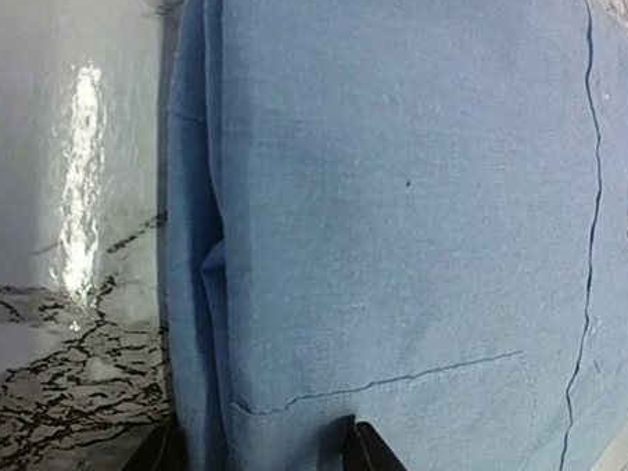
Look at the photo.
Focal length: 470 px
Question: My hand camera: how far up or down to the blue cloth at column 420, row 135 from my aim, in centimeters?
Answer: Roughly 6.0 cm up.

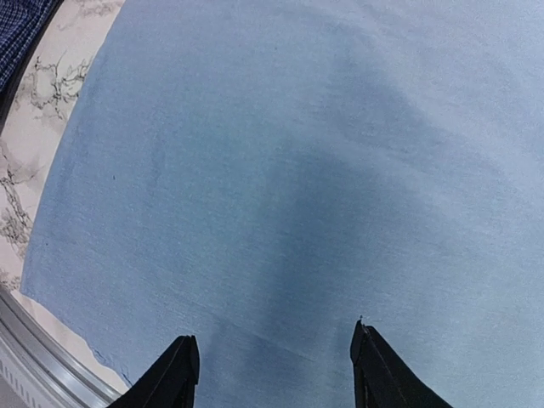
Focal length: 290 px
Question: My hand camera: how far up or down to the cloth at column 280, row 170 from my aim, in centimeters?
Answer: Roughly 3.9 cm up.

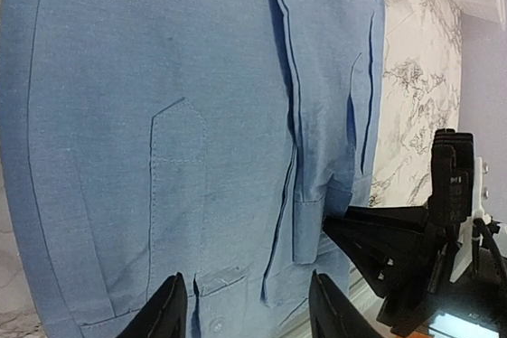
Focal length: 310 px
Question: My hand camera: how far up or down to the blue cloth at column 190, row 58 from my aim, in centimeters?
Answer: Roughly 6.0 cm up.

